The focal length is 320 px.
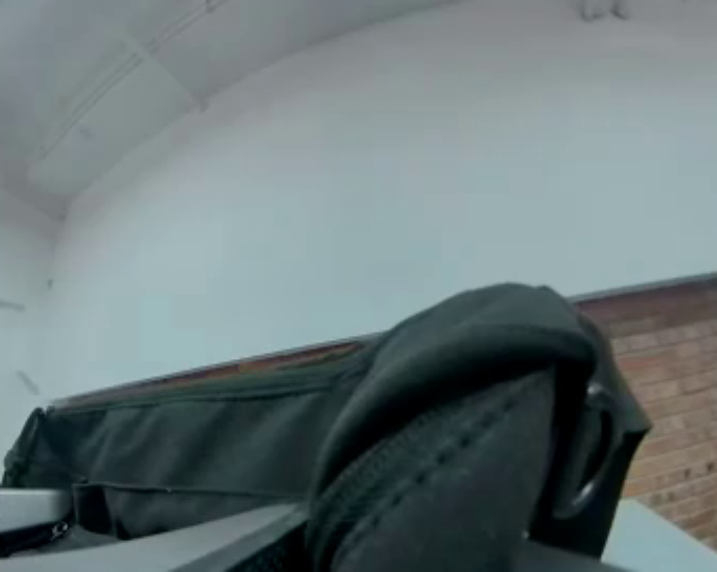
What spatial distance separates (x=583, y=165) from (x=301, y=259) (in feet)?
3.438

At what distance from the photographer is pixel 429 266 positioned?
3.361ft

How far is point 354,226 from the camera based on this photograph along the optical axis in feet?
3.788

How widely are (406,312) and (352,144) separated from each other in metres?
0.731

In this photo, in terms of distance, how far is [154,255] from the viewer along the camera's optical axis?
148.7 centimetres

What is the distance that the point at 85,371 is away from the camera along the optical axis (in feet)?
4.877

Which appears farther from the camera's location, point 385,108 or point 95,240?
point 95,240

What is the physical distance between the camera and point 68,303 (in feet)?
5.693

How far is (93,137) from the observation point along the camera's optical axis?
1727mm

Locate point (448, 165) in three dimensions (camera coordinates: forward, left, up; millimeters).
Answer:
(1116, -317, 435)

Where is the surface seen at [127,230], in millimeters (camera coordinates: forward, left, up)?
(1650, 1348, 384)

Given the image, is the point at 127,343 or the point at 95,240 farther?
the point at 95,240

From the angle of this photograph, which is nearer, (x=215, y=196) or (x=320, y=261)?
(x=320, y=261)

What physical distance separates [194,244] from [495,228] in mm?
1258

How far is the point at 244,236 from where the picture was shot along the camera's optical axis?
1.307 meters

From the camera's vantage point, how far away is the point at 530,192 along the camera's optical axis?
997 mm

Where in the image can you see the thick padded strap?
[451, 455]

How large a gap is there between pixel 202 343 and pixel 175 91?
152.4 cm
